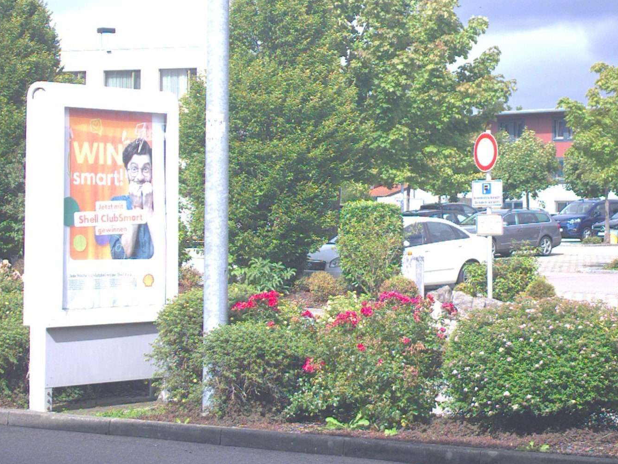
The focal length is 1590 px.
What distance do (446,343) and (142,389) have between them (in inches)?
178

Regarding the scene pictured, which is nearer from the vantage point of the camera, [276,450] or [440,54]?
[276,450]

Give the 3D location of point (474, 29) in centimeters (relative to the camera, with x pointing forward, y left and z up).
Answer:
(3215, -334, 405)

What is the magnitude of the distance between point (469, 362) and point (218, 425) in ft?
6.98

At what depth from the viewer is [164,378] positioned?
1379 centimetres

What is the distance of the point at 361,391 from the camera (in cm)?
1113

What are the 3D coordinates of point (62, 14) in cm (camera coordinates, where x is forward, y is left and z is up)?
(3406, 525, 460)

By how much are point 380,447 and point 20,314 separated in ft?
16.9

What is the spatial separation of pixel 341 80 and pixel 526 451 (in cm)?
1757

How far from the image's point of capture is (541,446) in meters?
10.0

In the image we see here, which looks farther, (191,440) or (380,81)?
(380,81)

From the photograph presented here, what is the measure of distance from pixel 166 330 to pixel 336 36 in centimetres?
1439

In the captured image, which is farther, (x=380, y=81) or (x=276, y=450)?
(x=380, y=81)

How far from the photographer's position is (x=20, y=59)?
108 ft

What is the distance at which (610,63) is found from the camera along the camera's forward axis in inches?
1608

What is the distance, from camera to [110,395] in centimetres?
1449

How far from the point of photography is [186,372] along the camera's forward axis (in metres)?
13.0

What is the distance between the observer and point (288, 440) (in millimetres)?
10605

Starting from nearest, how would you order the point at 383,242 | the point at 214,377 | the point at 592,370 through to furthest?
the point at 592,370
the point at 214,377
the point at 383,242

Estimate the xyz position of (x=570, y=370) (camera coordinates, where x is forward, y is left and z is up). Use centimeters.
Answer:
(1011, -166, -87)

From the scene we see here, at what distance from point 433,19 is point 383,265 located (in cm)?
906

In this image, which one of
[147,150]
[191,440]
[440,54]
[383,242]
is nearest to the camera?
[191,440]

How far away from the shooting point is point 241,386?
11778 millimetres
